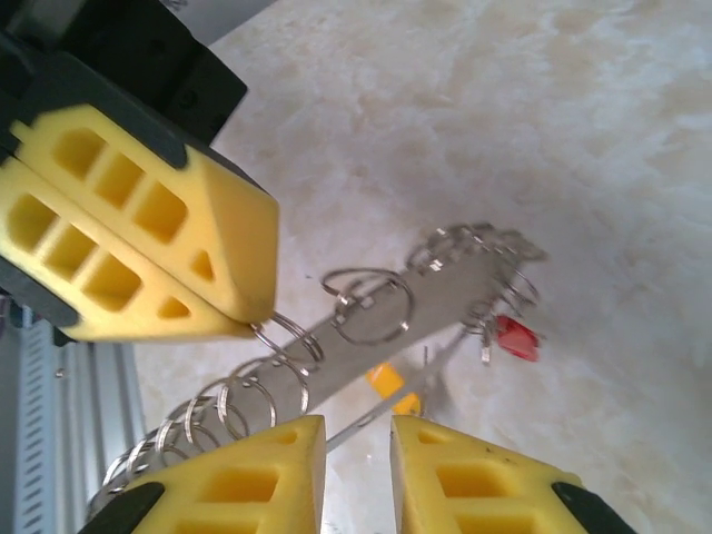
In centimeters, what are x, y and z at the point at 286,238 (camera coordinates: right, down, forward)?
(-6.3, -3.0, 39.6)

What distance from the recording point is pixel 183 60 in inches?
5.33

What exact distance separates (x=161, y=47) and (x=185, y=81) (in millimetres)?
12

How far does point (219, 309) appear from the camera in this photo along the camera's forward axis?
93 mm

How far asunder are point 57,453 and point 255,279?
0.391 m

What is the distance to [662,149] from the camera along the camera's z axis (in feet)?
1.025

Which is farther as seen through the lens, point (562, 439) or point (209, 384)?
point (209, 384)

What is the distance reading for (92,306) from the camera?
0.313 feet

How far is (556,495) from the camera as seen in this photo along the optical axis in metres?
0.060

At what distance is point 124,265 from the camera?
9.9 centimetres

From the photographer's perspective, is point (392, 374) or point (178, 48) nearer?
point (178, 48)

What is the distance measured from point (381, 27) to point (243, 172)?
46.1cm

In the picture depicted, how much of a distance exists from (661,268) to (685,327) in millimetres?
40

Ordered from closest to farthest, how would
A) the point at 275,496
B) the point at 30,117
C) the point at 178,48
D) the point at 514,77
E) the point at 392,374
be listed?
1. the point at 275,496
2. the point at 30,117
3. the point at 178,48
4. the point at 392,374
5. the point at 514,77

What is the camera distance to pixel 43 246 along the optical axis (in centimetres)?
9.6

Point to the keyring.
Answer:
(366,306)

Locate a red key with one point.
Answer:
(515, 337)

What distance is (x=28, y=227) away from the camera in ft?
0.323

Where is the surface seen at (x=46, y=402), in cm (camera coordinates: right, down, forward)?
(-28.9, 12.2, 40.4)
